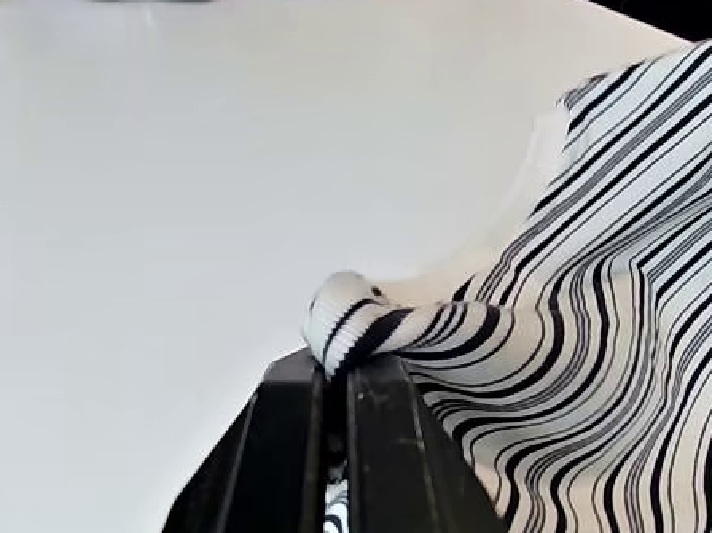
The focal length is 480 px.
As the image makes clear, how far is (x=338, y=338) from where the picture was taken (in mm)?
80

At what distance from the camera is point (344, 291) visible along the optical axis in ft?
0.287

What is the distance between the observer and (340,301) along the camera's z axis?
0.085 m

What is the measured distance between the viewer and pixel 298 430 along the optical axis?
0.063 metres

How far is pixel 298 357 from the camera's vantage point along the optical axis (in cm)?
8.1

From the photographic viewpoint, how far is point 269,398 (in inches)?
2.71

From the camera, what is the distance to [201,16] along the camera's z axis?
561 millimetres

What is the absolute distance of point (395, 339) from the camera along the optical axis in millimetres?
83
